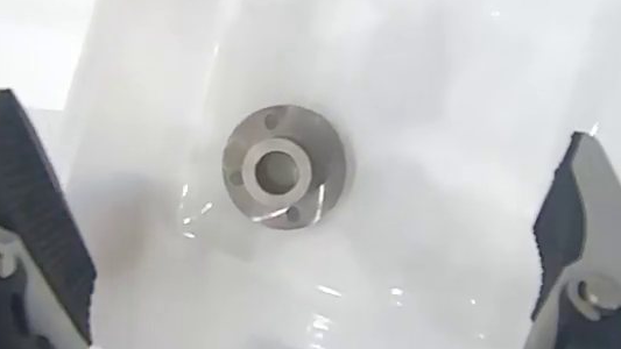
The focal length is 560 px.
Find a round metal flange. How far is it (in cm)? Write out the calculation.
Location: (283, 161)
Edge pixels: (229, 194), (341, 139)
Span in the image = √((341 − 229)² + (194 − 139)²) = 125 px
True span ≈ 5.4 cm
Distance from the camera = focal length × true span / span in the image = 560 × 5.4 / 125 = 24.2 cm
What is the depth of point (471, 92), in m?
0.238
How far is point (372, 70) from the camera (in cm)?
24.4
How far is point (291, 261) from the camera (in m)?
0.252
